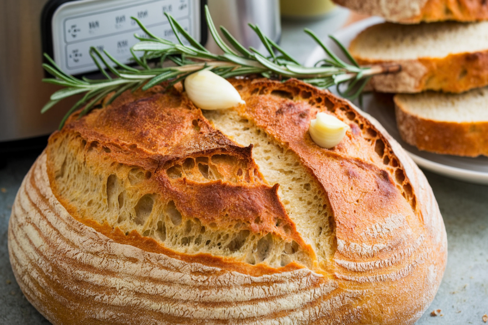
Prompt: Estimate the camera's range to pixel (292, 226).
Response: Pixel (292, 226) sits 34.9 cm from the camera.

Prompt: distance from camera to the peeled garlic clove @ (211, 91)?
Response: Looking through the camera, the peeled garlic clove @ (211, 91) is about 38.4 cm away.

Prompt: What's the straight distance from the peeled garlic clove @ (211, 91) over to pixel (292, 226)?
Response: The 3D distance between the peeled garlic clove @ (211, 91) and pixel (292, 226) comes to 8.2 cm.

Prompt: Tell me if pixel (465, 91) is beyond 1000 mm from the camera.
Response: No.

